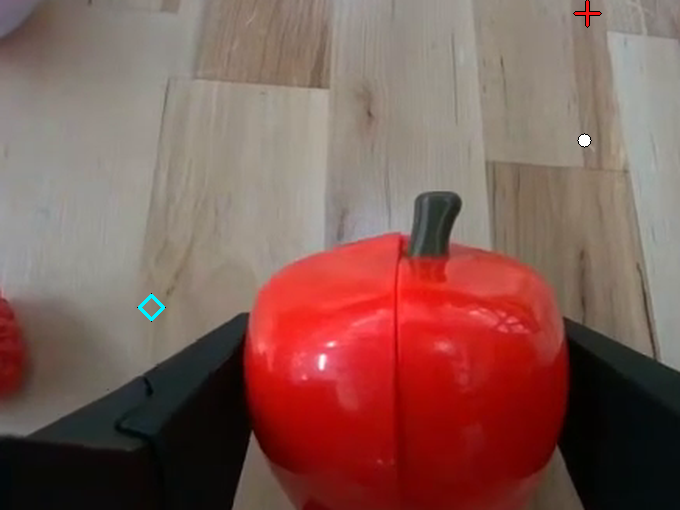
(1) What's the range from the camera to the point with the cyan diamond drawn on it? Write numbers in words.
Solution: one hundred seventeen millimetres
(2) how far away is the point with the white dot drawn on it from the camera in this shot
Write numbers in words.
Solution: one hundred forty-two millimetres
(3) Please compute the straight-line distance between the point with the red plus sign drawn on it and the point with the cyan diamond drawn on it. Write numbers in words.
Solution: one hundred fifty-seven millimetres
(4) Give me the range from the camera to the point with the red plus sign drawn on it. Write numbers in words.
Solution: one hundred fifty-seven millimetres
